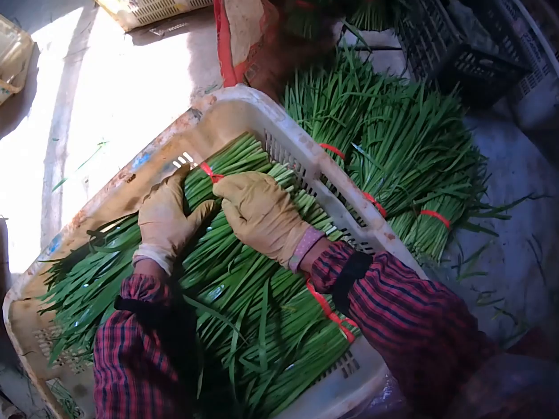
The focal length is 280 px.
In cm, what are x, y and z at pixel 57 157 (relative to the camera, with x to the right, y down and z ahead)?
(-81.2, -18.2, 75.6)

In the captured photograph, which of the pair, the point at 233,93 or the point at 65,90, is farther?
the point at 65,90

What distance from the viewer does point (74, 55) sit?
0.836 m

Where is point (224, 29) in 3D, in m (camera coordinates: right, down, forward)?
(-0.104, -0.383, 0.486)

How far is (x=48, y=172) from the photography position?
750mm

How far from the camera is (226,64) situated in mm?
561

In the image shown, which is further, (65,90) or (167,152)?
(65,90)

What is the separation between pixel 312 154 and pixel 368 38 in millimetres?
708

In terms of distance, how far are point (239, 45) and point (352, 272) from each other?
1.803 ft

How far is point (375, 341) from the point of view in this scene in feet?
0.880

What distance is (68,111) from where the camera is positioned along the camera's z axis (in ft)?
2.564

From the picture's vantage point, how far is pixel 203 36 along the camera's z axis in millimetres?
824

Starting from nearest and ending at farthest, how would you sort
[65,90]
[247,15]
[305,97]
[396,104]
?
[247,15] < [396,104] < [305,97] < [65,90]

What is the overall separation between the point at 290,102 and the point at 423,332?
1.992ft

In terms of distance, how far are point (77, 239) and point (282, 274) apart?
1.117 ft

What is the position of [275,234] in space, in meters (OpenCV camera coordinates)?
(-0.005, 0.032, 0.351)

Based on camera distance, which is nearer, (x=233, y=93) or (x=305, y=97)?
(x=233, y=93)

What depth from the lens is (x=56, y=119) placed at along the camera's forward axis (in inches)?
30.94

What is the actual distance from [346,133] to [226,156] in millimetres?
288

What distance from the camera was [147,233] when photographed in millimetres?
370

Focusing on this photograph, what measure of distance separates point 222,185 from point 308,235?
13.4cm

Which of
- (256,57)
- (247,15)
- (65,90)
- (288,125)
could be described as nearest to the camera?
(288,125)

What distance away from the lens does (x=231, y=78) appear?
1.990ft
